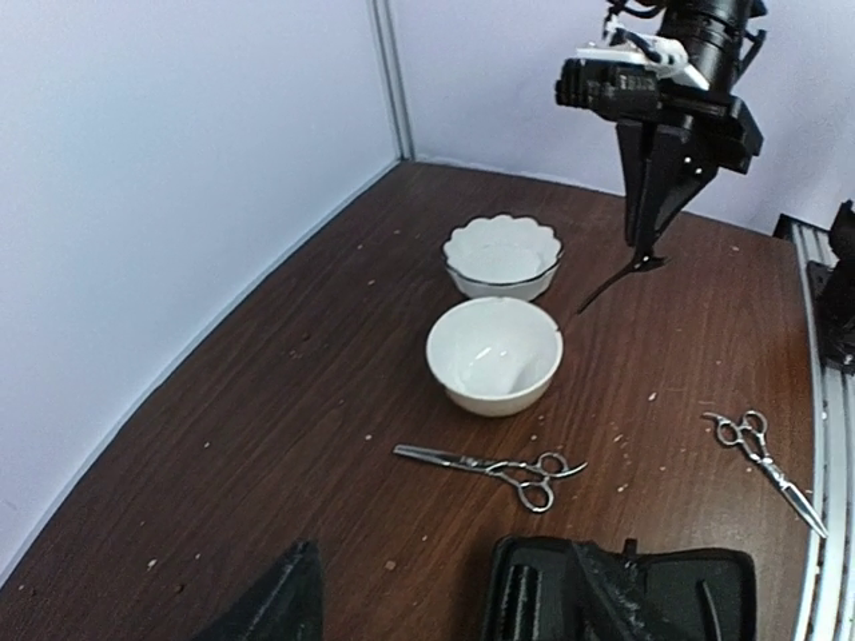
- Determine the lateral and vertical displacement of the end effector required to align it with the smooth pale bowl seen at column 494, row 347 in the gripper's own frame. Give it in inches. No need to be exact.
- 2 inches right, 4 inches down
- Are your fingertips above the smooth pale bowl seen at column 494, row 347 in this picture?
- no
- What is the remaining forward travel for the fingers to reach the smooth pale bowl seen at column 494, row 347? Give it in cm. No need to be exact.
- approximately 33 centimetres
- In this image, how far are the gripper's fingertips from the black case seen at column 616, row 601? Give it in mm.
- approximately 41 millimetres
